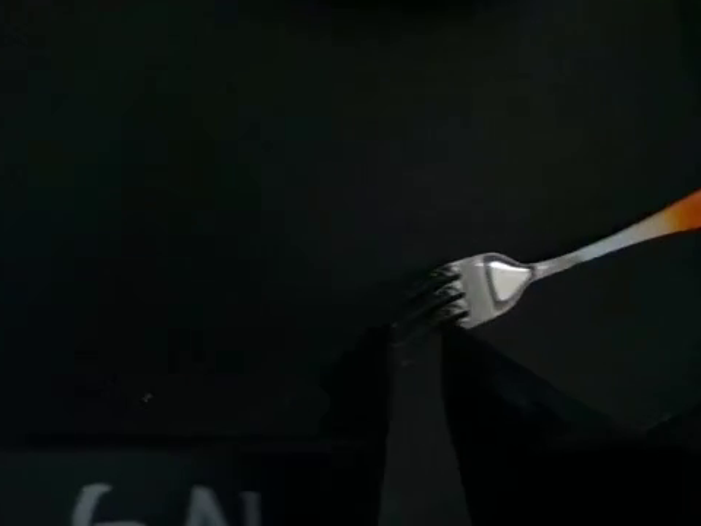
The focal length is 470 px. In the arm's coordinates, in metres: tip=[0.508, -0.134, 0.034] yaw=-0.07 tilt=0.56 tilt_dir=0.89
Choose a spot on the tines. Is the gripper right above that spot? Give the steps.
Tines: pixel (444, 298)
Spot straight below the gripper: (381, 342)
Offset right in the picture: about 0.019 m
Offset up in the picture: about 0.012 m
Picture right, in the arm's axes = (cos(yaw), sin(yaw)) = (cos(-0.07), sin(-0.07)) = (0.998, -0.070)
Picture up, in the arm's axes = (-sin(yaw), cos(yaw)) = (0.070, 0.998)
Move = offset right * picture right + offset up * picture up = 0.019 * (0.998, -0.070) + 0.012 * (0.070, 0.998) = (0.020, 0.011) m
Goal = tip + move = (0.508, -0.134) + (0.020, 0.011) = (0.528, -0.123) m
Length of the move = sqrt(0.020^2 + 0.011^2) = 0.023 m
Lined up (within 0.02 m)? 0.023 >= 0.02, so no
